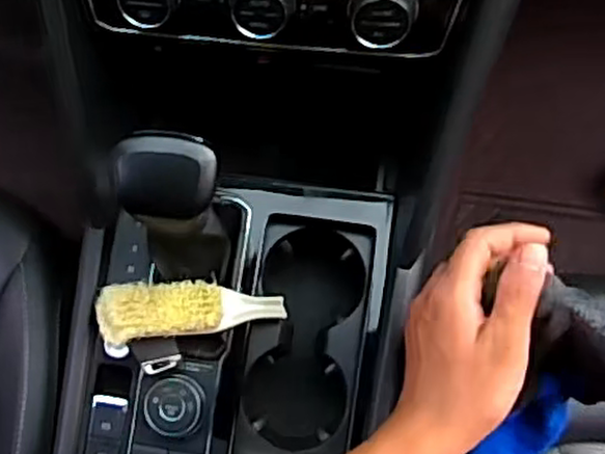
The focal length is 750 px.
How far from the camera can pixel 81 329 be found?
0.574 metres

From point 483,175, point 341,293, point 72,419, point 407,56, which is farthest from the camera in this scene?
point 483,175

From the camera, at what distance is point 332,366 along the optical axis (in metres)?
0.596

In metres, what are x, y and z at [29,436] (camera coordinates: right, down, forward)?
(-0.226, 0.173, 0.582)

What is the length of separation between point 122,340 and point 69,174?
5.51 inches

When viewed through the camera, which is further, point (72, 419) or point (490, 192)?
point (490, 192)

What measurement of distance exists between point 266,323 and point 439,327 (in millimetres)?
177

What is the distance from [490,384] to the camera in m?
0.432

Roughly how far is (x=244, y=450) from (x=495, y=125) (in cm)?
56.4

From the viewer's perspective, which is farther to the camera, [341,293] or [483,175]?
[483,175]

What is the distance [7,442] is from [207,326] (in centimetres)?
22.3

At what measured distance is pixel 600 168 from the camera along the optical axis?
1.013 metres

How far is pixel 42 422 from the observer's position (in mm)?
589

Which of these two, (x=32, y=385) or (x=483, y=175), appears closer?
(x=32, y=385)

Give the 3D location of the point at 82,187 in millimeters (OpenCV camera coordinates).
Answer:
(-174, -32, 578)

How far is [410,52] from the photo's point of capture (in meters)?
0.490

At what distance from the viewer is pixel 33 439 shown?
0.584 meters

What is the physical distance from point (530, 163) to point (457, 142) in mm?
514

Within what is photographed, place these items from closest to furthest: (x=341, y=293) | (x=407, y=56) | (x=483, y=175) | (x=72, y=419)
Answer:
(x=407, y=56)
(x=72, y=419)
(x=341, y=293)
(x=483, y=175)

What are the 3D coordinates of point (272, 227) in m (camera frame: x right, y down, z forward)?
(-0.025, 0.001, 0.610)

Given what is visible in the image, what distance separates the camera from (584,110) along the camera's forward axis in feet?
3.233

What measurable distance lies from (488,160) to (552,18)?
170 millimetres

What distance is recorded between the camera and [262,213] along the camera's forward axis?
597 millimetres
